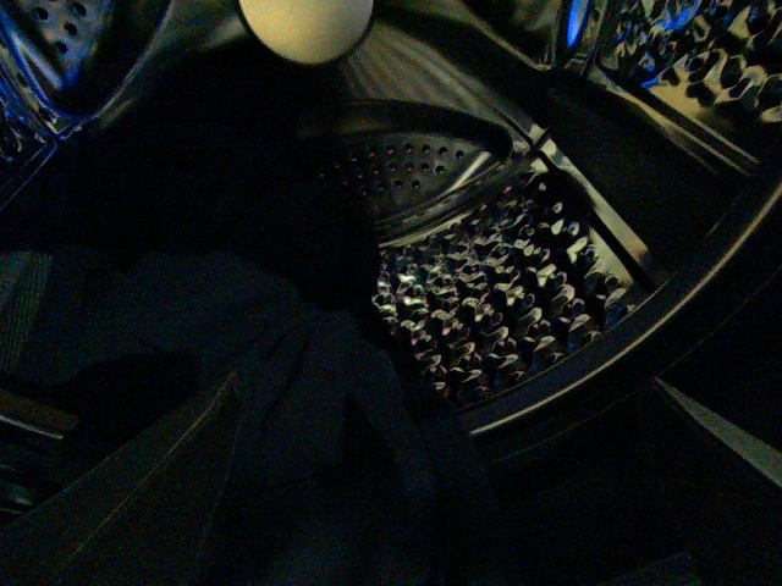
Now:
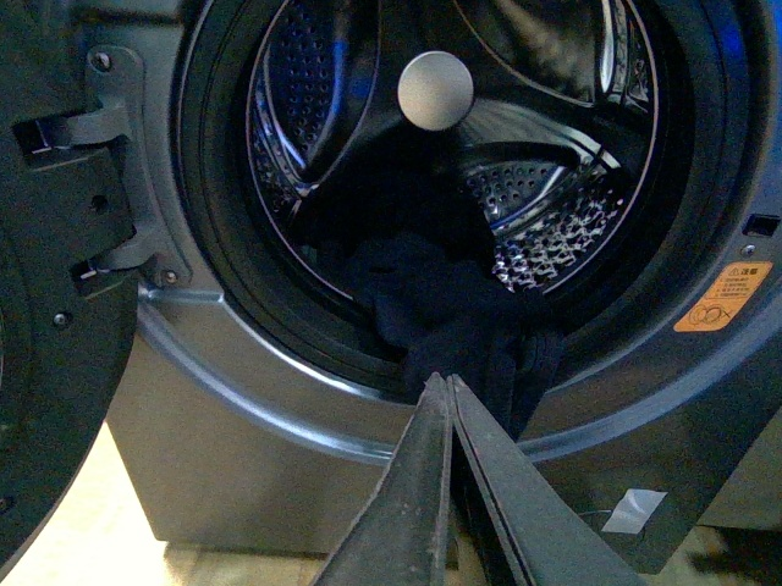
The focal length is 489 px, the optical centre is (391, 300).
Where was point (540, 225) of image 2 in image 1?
[446, 229]
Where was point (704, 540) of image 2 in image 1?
out of view
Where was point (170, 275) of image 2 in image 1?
out of view
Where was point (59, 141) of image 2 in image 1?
out of view
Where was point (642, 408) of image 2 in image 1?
out of view
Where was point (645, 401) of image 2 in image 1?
out of view
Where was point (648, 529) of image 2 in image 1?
out of view
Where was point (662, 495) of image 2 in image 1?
out of view
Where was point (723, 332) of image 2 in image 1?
out of view
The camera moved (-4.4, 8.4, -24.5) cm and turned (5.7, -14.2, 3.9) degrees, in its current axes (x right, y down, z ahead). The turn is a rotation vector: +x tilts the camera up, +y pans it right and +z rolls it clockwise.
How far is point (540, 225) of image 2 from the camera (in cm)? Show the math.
Same point in image 1: (446, 229)
Lens distortion: small
With the camera's turn undone = (446, 229) rotated by (-5.7, 14.2, -3.9) degrees = (570, 268)
Shift in y = 268 − 225 = 43 px
Pixels from centre = 268 − 300 = -32 px
Depth = (focal length × move down − pixels from centre × move ahead) ÷ shift = (489 × 8.4 − (-32) × (-24.5)) ÷ 43 = (4107.6 − 784) ÷ 43 = 3323.6 ÷ 43 = 77.3 cm
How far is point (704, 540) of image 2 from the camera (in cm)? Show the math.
Same point in image 1: out of view, so can't triangulate
Estimated depth ≈ 63.0 cm
